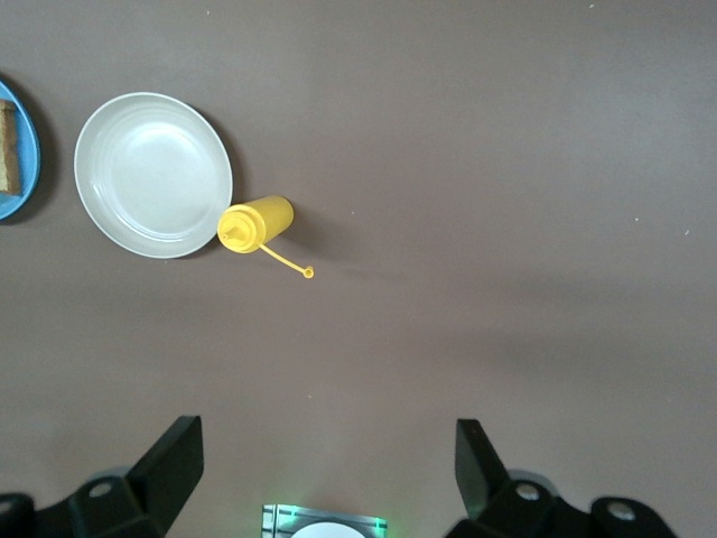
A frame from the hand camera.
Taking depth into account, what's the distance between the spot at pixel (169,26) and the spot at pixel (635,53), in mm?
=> approx 534 mm
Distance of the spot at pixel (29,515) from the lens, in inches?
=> Estimated at 4.1 in.
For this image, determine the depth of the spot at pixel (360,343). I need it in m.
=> About 0.591 m.
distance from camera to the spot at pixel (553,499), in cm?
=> Roughly 10.3 cm.
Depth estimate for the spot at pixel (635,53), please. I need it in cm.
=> Maybe 48.1 cm.
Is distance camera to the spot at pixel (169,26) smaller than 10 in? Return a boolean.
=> false
